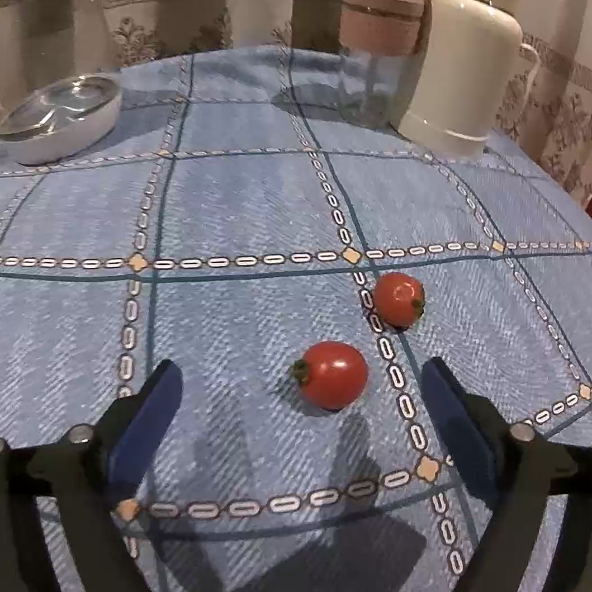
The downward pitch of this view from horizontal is 52°.
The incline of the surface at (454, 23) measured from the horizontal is 85°.
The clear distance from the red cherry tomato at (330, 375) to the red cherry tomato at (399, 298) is 1.5 inches.
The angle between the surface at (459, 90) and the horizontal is 90°.
